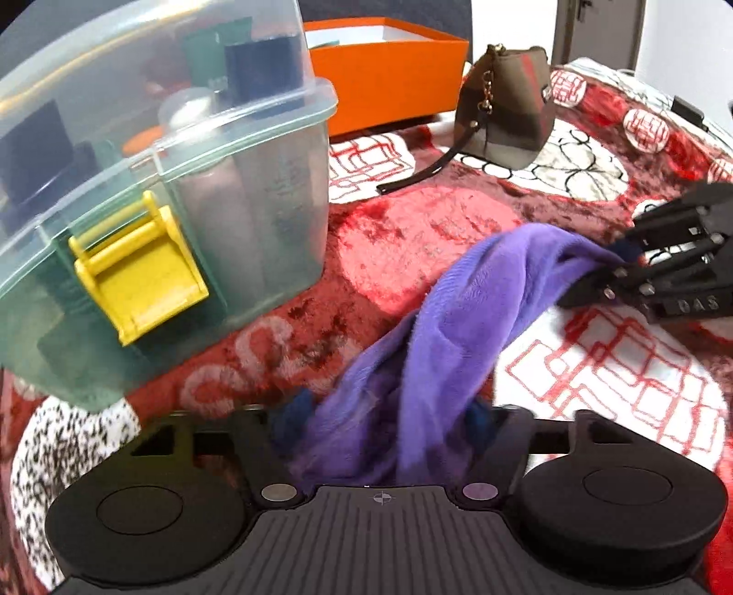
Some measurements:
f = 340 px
> I want to know how far pixel column 544, row 44 is from the camera.
The depth of pixel column 544, row 44 is 63 centimeters.
> In this image, which is closer: pixel column 494, row 294 or pixel column 407, row 200?
In the comparison between pixel column 494, row 294 and pixel column 407, row 200, the closer to the camera is pixel column 494, row 294.
> What distance is pixel column 338, row 95 from the camera at?
The distance between the lens and pixel column 338, row 95 is 26 centimeters.
